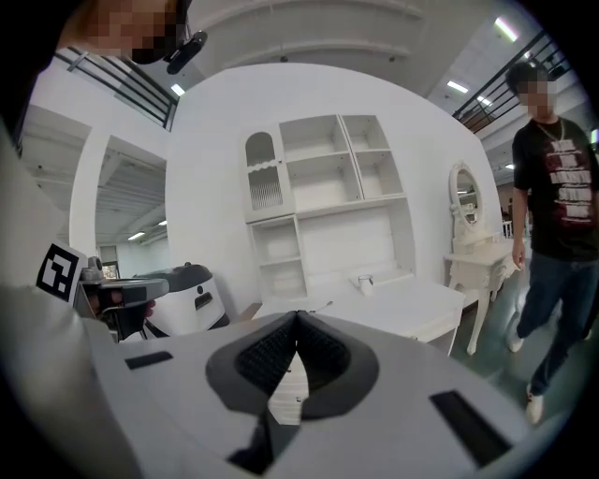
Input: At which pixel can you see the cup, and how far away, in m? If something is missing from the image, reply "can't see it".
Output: <366, 280>, 0.66 m
